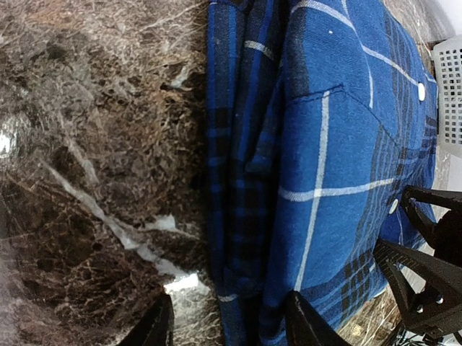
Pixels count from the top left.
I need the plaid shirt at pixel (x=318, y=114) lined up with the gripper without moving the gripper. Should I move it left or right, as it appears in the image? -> left
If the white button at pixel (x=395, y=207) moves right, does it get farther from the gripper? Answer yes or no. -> yes
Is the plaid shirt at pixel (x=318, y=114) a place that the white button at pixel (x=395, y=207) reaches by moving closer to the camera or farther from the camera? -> closer
